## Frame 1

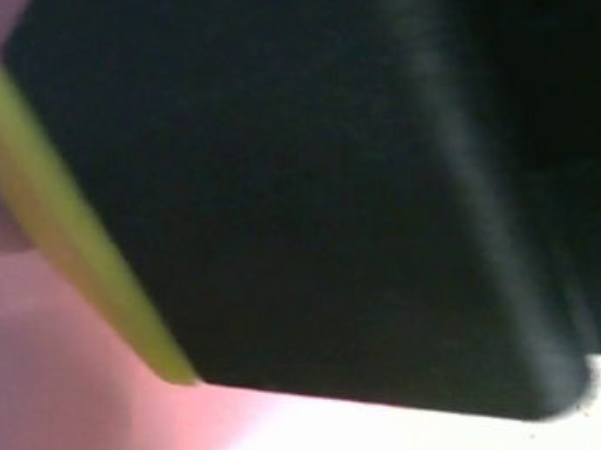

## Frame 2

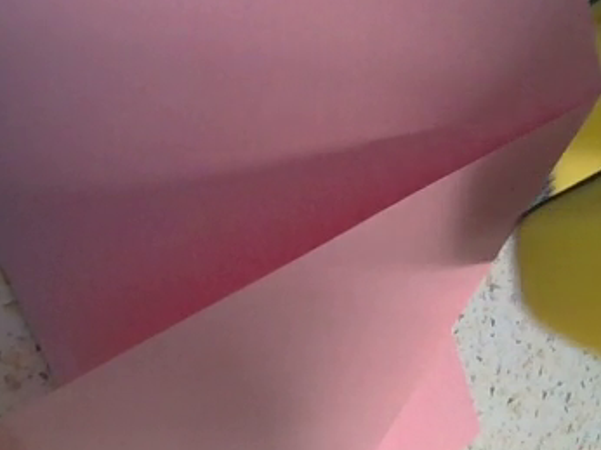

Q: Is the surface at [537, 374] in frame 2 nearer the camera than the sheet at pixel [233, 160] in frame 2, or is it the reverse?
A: The sheet at pixel [233, 160] in frame 2
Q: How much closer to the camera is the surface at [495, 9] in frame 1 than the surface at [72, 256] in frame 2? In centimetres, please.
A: 5.9 cm
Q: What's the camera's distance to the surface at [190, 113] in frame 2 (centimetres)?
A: Approximately 10.9 cm
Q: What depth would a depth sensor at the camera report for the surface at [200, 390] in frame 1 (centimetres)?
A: Approximately 10.9 cm
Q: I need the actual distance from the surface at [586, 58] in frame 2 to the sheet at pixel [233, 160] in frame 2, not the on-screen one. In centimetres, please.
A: Approximately 6.3 cm
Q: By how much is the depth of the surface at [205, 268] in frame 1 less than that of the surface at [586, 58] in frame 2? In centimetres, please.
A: 6.5 cm
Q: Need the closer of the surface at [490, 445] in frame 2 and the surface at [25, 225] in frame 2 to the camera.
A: The surface at [25, 225] in frame 2
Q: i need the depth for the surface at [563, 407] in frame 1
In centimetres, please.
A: Approximately 5.9 cm
